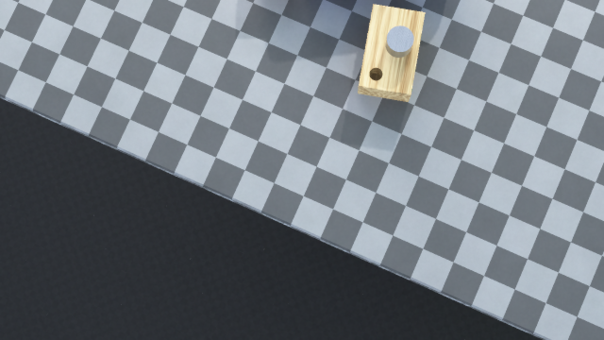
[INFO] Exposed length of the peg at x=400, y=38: 1.8 cm
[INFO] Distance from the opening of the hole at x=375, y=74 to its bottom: 2.0 cm
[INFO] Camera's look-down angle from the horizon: 82°
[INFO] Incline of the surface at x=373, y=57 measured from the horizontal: 0°
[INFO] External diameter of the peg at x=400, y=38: 2.3 cm
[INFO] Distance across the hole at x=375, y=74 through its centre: 1.1 cm
